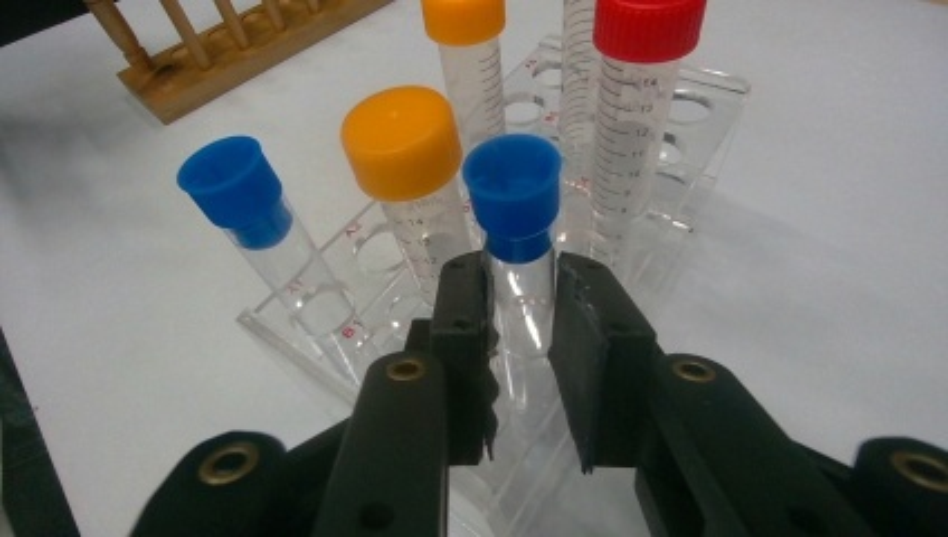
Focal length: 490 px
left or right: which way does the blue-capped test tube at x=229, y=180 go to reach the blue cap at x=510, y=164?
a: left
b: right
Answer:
b
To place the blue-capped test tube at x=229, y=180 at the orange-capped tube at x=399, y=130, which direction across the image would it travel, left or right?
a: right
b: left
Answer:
a
